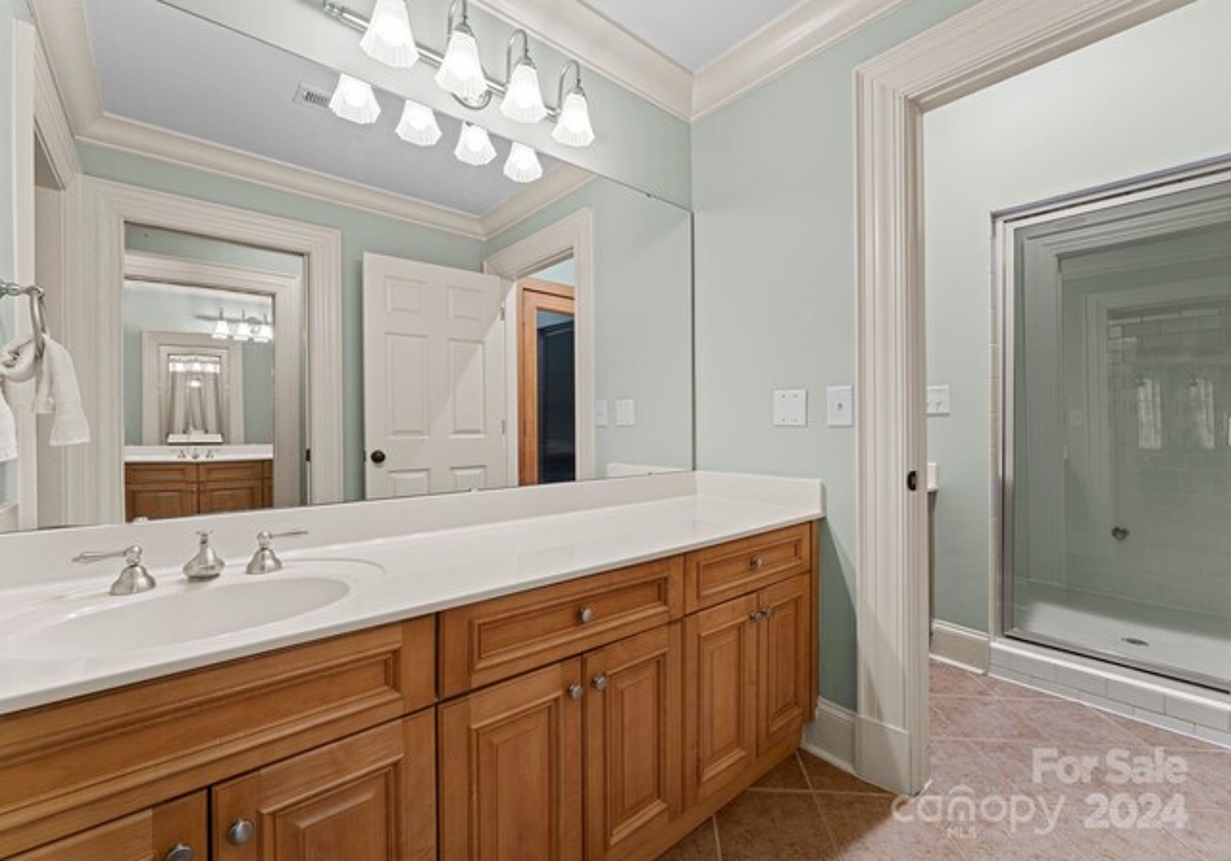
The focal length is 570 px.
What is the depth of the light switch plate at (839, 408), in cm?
176.2
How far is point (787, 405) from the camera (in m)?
1.90
